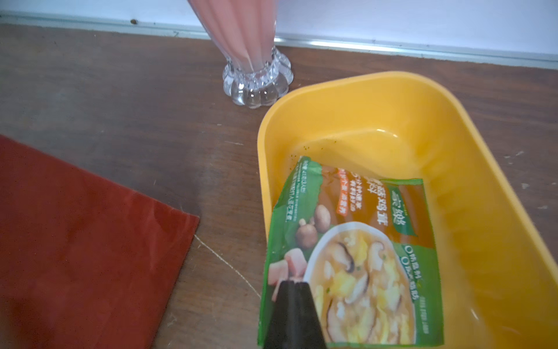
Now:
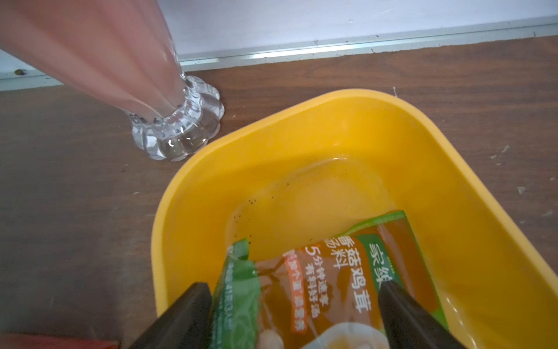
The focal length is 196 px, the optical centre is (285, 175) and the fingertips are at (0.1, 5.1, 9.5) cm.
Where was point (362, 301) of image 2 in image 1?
[382, 218]
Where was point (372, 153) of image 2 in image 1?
[408, 131]
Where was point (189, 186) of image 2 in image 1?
[280, 114]
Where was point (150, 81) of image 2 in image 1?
[259, 41]
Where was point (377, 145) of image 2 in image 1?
[414, 124]
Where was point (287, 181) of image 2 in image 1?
[337, 139]
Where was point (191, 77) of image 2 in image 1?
[275, 47]
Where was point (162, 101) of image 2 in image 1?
[259, 58]
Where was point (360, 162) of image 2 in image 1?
[396, 136]
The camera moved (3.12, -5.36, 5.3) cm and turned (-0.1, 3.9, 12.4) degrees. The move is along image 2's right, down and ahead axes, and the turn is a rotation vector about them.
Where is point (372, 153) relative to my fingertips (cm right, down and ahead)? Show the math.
Match in image 1: (408, 131)
Lens distortion: small
With the camera's turn undone = (408, 131) rotated by (0.1, -3.9, -12.4) degrees = (379, 109)
Disparity in y = 109 - 153 = -44 px
Pixels from centre = 109 - 175 = -66 px
Depth = (focal length · move down - pixels from centre · move ahead) / disparity = (196 · (-5.36) - (-66) · 5.3) / (-44) = (-1050.56 - (-349.8)) / (-44) = -700.76 / (-44) = 15.9 cm
Right of the camera ≈ 7.0 cm
Down from the camera ≈ -1.6 cm
Offset = (right, down, depth) - fingertips = (7.0, -1.6, 15.9) - (0.1, 5.1, 9.5) = (6.9, -6.7, 6.4) cm
Is that point where the fingertips would close? no
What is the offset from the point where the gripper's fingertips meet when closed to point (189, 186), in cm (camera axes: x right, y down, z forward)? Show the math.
Match in image 1: (280, 114)
Lens distortion: small, but non-square pixels can throw off triangulation
Depth ≈ 12.3 cm
Right of the camera = (x - centre x) · depth / focal length = (189 - 285) · 12.3 / 196 = -6.0 cm
Down from the camera = (y - centre y) · depth / focal length = (186 - 175) · 12.3 / 196 = 0.7 cm
Offset = (right, down, depth) - fingertips = (-6.0, 0.7, 12.3) - (0.1, 5.1, 9.5) = (-6.1, -4.4, 2.8) cm
Is that point where the fingertips would close? no
